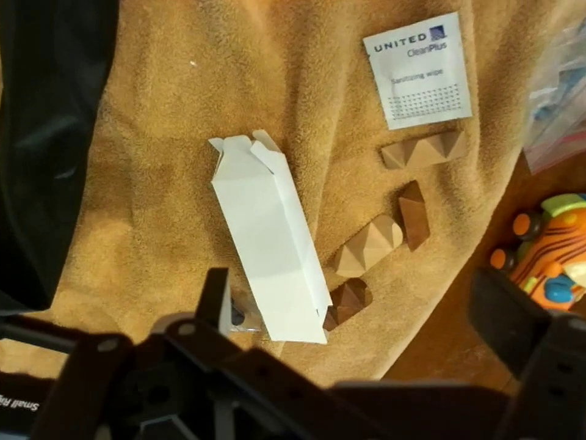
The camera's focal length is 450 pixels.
How far does the surface at 207,175 lie from the point of view of this shot?
Answer: about 36.7 cm
How far does the surface at 248,267 lie from the point of view of this shot?
Answer: about 36.5 cm
How far does the white carton at 274,244 lie from the point of view of this shot?
Answer: about 34.6 cm
